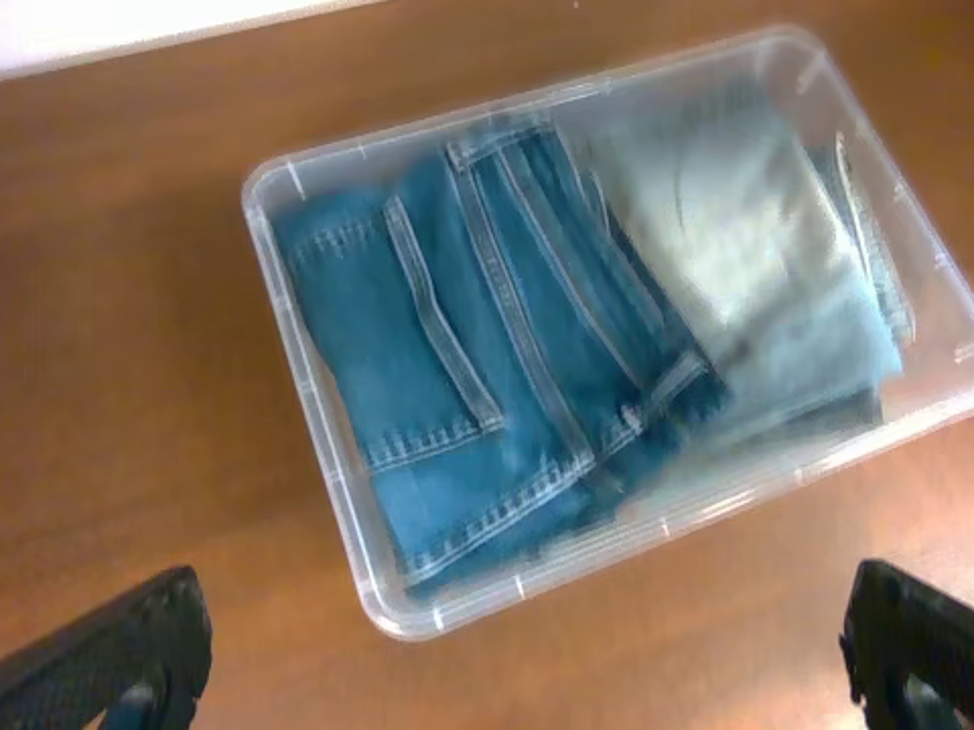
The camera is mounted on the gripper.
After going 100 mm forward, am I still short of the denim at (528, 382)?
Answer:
Yes.
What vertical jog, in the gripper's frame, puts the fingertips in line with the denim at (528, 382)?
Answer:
96 mm down.
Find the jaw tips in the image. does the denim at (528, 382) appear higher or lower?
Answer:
Higher.
